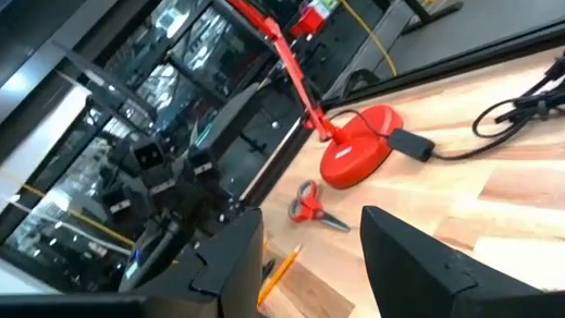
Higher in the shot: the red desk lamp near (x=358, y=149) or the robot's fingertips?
the red desk lamp near (x=358, y=149)

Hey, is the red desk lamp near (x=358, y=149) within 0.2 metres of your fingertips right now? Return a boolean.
false

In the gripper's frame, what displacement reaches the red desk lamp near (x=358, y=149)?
0.096 metres right / 0.105 metres down / 0.379 metres forward

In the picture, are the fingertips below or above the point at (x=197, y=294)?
above

